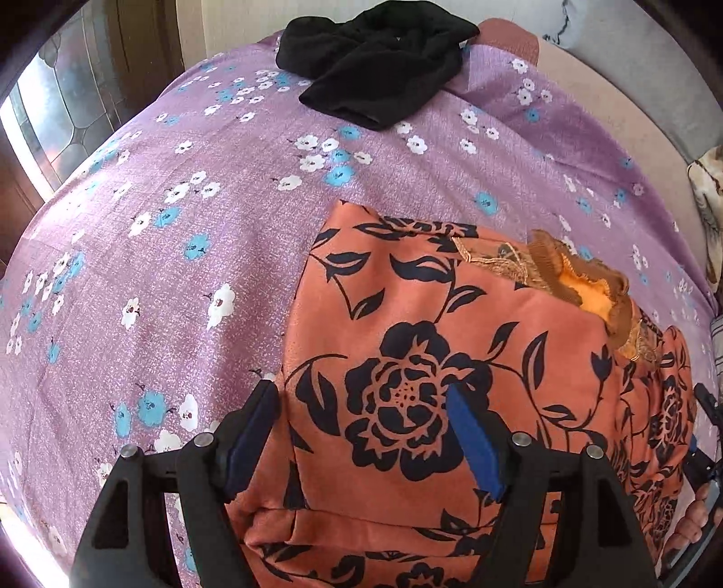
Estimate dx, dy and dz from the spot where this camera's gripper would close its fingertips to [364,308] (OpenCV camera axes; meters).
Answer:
(0.003, -0.036, 0.008)

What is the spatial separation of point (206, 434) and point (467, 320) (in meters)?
0.13

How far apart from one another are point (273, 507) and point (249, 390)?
6.0 centimetres

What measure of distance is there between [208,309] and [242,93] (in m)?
0.33

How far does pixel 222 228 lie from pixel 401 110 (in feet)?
0.79

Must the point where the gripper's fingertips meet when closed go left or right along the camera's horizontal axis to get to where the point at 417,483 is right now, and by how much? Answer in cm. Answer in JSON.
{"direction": "right", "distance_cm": 2.7}

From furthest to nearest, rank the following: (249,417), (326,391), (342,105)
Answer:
(342,105)
(326,391)
(249,417)

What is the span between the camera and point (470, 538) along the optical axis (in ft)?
0.32

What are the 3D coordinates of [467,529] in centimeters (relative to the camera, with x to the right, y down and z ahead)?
(5.4, 11.0, 9.9)

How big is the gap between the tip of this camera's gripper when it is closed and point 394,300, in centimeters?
4.6

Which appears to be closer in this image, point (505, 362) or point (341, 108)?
point (505, 362)

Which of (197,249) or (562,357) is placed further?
(197,249)

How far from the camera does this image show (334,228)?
152 mm

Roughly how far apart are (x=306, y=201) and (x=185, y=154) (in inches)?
6.43

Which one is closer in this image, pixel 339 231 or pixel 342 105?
pixel 339 231

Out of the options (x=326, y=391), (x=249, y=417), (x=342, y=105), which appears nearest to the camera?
(x=249, y=417)

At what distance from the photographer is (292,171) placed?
20.4 centimetres

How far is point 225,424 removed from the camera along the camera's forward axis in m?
0.08

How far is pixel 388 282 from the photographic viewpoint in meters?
0.15

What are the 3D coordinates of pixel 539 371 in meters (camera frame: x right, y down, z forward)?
(0.104, 0.035, 0.133)

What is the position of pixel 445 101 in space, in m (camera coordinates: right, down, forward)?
(0.114, -0.275, 0.277)

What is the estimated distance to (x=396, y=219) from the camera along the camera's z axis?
0.577 feet

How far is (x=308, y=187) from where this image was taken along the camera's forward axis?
197 millimetres

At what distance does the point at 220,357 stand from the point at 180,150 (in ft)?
0.80

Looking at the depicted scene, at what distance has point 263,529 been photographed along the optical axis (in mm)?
92

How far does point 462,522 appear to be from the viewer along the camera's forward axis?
10.1cm

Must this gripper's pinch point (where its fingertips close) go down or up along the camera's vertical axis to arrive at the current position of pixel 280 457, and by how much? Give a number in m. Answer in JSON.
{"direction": "down", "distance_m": 0.030}
